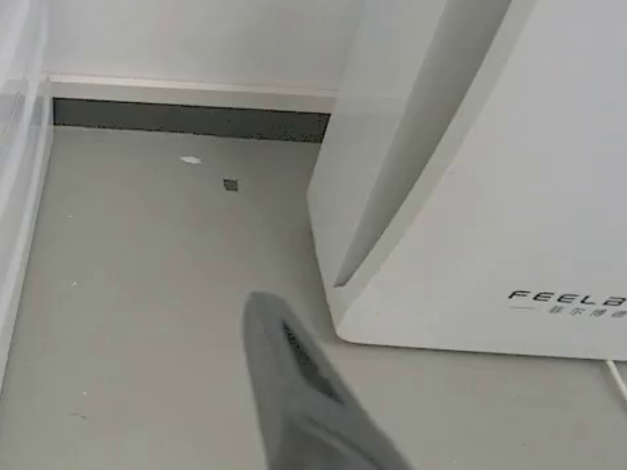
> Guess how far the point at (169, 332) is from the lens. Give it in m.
About 0.612 m
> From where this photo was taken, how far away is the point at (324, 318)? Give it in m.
About 0.668 m
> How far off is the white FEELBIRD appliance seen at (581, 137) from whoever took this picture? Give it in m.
About 0.482 m
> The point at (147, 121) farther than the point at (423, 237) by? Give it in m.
About 0.306 m
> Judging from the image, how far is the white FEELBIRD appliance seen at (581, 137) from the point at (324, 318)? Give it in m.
About 0.278 m
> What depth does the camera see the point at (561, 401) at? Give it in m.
About 0.669 m
